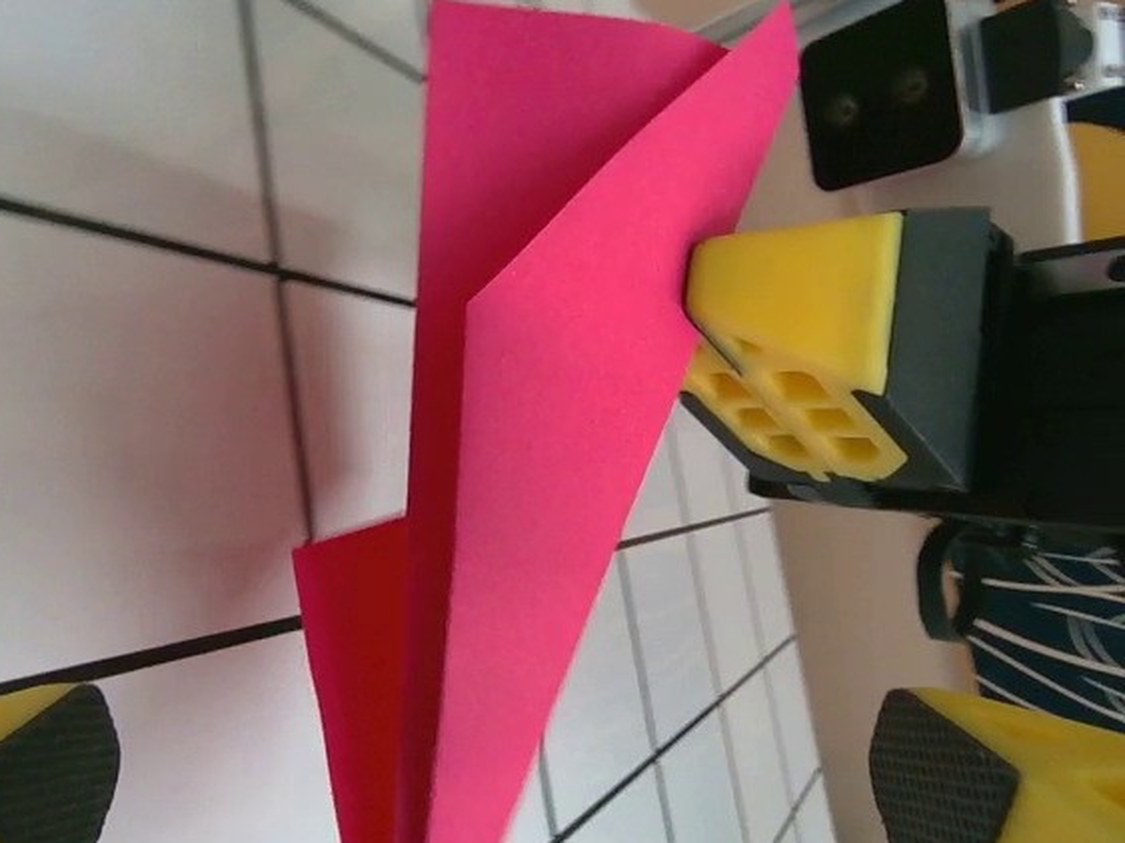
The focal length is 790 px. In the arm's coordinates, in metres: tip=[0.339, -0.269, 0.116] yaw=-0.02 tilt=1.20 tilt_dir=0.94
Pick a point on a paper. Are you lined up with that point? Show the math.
Paper: pixel (594, 146)
Going straight down, the gripper lands at: (22, 738)
Gap right in the picture: about 0.019 m
Gap up in the picture: about 0.097 m
Picture right, in the arm's axes = (cos(yaw), sin(yaw)) = (cos(-0.02), sin(-0.02)) = (1.000, -0.020)
Picture up, in the arm's axes = (-sin(yaw), cos(yaw)) = (0.020, 1.000)
Move = gap right * picture right + gap up * picture up = 0.019 * (1.000, -0.020) + 0.097 * (0.020, 1.000) = (0.021, 0.097) m
New position = tip + move = (0.339, -0.269) + (0.021, 0.097) = (0.360, -0.172) m
Distance to move = sqrt(0.021^2 + 0.097^2) = 0.099 m
Lined up (within 0.02 m)? 0.099 >= 0.02, so no
